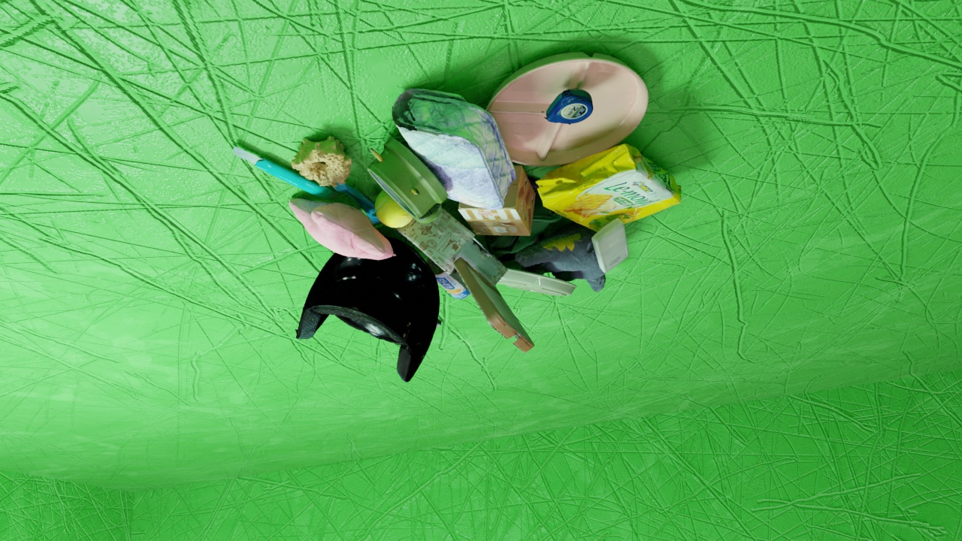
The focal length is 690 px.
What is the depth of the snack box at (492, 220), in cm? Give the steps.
Edges: (458, 205), (534, 205)
Actual size across the line of sight ~ 11.9 cm
Size in pixels = 534 - 458 = 76 px
Distance = focal length * actual size / size in pixels = 690 * 11.9 / 76 = 108.0 cm
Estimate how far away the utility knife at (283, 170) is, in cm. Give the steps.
Edges: (232, 148), (332, 196)
Actual size across the line of sight ~ 16.4 cm
Size in pixels = sqrt((332 - 232)**2 + (196 - 148)**2) = 111 px
Distance = focal length * actual size / size in pixels = 690 * 16.4 / 111 = 101.9 cm
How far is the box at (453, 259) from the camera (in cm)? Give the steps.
Edges: (410, 219), (534, 345)
Actual size across the line of sight ~ 29.1 cm
Size in pixels = sqrt((534 - 410)**2 + (345 - 219)**2) = 177 px
Distance = focal length * actual size / size in pixels = 690 * 29.1 / 177 = 113.4 cm
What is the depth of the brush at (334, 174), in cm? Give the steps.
Edges: (291, 163), (378, 221)
Actual size across the line of sight ~ 16.1 cm
Size in pixels = sqrt((378 - 291)**2 + (221 - 163)**2) = 105 px
Distance = focal length * actual size / size in pixels = 690 * 16.1 / 105 = 105.8 cm
